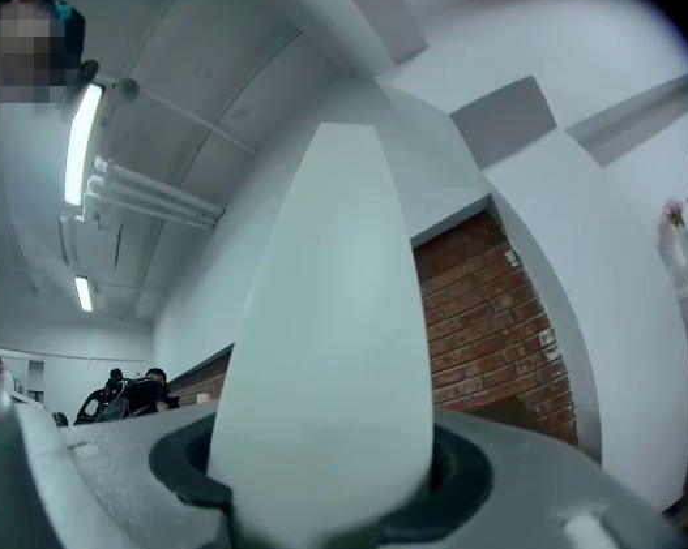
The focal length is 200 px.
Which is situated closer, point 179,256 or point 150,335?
point 179,256

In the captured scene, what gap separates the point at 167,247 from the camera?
2081 millimetres

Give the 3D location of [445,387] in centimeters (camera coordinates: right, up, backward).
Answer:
(40.3, -42.1, -64.8)

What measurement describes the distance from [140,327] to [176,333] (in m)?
2.450

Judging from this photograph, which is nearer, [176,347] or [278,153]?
[278,153]

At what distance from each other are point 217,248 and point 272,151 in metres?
1.030

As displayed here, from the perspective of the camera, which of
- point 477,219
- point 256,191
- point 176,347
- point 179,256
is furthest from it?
point 179,256

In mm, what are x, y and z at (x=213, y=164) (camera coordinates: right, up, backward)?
(-1258, 1144, -1601)

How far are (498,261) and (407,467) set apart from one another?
33.43 inches

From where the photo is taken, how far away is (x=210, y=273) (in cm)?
164.3

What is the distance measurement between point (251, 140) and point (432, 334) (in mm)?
2130

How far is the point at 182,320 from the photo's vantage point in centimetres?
192.5

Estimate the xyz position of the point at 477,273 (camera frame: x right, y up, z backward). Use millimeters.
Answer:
(517, 15, -706)

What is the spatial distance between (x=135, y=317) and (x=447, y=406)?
5.485 metres

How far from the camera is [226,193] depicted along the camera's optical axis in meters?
1.867

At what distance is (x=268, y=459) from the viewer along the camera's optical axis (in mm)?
49

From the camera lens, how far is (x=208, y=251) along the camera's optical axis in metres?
1.797

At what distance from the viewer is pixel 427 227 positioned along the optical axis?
2.361ft

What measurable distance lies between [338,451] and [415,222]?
0.794 meters

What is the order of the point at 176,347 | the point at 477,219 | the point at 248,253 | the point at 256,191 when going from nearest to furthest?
1. the point at 477,219
2. the point at 248,253
3. the point at 256,191
4. the point at 176,347

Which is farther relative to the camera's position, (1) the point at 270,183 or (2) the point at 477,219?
(1) the point at 270,183

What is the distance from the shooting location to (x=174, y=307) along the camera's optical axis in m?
2.222

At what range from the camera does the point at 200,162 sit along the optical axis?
151.3cm
